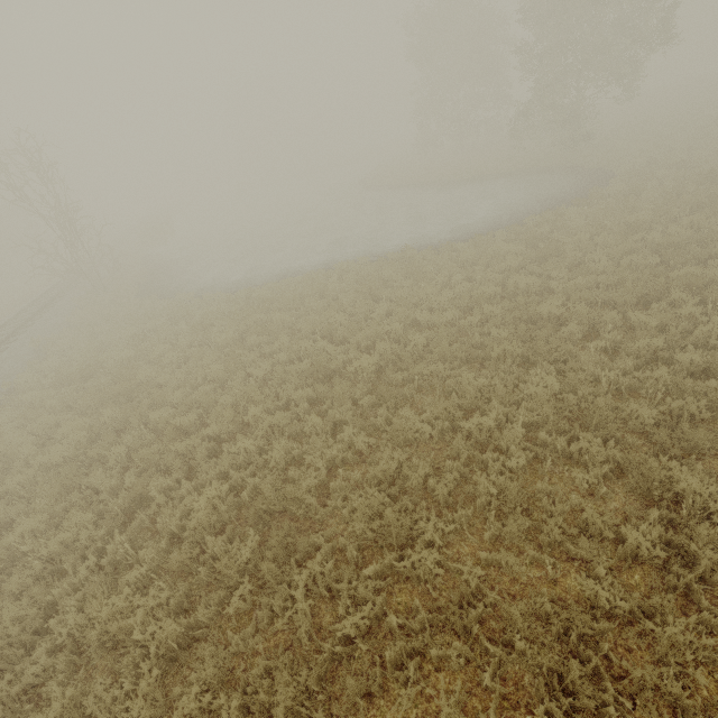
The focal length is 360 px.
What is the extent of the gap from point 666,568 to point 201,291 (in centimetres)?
2003

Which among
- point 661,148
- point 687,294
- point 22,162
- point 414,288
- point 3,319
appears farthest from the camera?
point 22,162

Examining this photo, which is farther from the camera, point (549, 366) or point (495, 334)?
point (495, 334)

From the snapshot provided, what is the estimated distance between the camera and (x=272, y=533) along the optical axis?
5305 mm

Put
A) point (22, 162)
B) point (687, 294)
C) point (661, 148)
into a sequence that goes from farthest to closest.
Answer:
1. point (22, 162)
2. point (661, 148)
3. point (687, 294)

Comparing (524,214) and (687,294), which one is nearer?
(687,294)

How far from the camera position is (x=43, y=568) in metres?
6.55

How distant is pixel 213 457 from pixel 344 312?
6.07 meters

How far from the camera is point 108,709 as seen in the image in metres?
4.41

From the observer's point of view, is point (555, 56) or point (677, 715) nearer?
point (677, 715)

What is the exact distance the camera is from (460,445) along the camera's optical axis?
20.1ft

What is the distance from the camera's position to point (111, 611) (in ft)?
16.6

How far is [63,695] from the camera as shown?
15.7 ft

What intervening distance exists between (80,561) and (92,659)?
170 cm

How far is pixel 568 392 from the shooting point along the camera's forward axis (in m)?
6.92

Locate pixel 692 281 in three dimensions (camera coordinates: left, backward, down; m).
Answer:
(-7.64, -8.22, -1.79)

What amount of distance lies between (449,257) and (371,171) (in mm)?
31752

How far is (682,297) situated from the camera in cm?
852

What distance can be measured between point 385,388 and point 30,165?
24.6 metres

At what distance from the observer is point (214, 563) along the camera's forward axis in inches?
215

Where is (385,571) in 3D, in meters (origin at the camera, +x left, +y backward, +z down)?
(-0.37, -5.07, 3.00)

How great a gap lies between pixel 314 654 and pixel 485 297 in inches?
354
